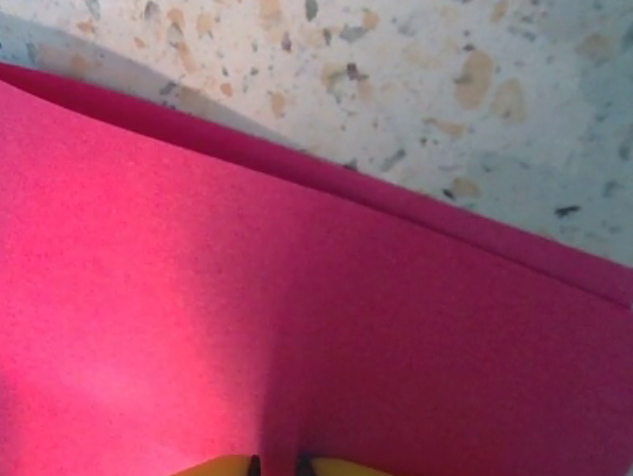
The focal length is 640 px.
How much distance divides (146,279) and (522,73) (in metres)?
0.06

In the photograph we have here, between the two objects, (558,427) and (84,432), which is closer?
(558,427)

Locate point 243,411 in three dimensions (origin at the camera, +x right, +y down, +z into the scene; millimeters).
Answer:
(-11, 25, 90)

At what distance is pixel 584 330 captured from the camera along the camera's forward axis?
0.219 feet

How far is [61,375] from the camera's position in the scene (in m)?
0.11

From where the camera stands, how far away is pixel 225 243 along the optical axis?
8.2 centimetres

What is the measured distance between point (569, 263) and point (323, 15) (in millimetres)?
37

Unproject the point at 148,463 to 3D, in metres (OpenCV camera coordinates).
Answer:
(-0.028, 0.037, 0.104)

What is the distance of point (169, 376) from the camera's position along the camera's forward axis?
95mm

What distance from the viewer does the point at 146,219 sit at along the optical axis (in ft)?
0.28

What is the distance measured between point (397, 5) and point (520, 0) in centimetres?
1.2

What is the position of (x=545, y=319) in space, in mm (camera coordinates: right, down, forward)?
(24, 8, 68)

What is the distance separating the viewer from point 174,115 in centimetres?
8.1

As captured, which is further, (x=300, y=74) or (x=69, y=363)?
(x=69, y=363)

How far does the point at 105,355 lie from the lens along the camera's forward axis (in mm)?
100

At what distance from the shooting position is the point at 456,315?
0.07 metres

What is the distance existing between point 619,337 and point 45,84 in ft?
0.26

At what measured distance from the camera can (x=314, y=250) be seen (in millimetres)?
77

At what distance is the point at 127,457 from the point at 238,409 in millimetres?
29

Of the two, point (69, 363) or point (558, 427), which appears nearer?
point (558, 427)

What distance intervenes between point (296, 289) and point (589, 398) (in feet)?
0.11
